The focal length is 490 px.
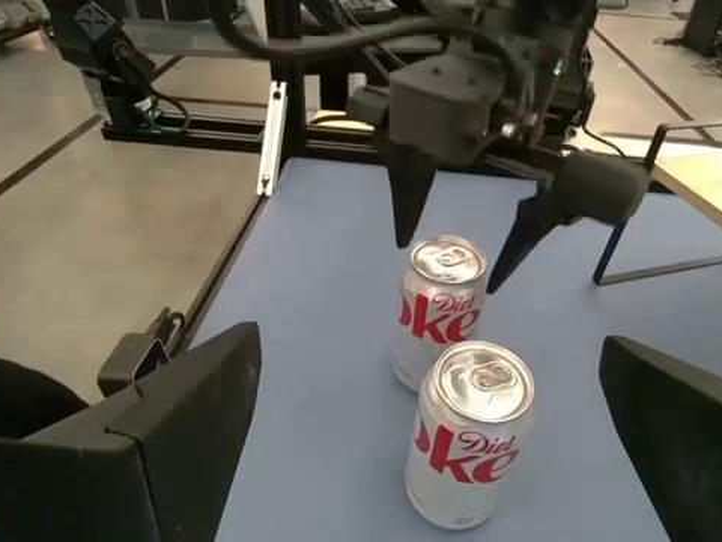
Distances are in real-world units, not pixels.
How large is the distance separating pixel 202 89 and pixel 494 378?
10.676 ft

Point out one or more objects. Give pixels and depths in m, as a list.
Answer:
- Diet Coke can (442, 307): 0.334 m

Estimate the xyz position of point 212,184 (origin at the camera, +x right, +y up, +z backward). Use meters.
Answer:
(-0.664, 0.390, -2.247)

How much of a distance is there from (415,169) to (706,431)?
0.849ft

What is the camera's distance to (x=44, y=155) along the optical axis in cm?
241.2

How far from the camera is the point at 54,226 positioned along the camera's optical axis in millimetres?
1969

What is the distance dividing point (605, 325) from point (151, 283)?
5.159 ft

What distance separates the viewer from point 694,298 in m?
0.498

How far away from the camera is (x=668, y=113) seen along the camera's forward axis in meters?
3.004

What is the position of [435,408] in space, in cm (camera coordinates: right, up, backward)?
(4.0, -7.4, -25.8)

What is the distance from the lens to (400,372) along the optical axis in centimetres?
40.3

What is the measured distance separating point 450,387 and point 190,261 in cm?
169.4

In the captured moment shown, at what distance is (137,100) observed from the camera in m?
0.722

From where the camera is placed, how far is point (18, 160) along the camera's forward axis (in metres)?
2.394

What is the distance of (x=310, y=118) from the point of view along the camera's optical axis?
0.772 m

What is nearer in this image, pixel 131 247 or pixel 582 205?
pixel 582 205

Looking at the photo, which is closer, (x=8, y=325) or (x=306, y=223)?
(x=306, y=223)

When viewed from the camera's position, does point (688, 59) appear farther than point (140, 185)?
Yes
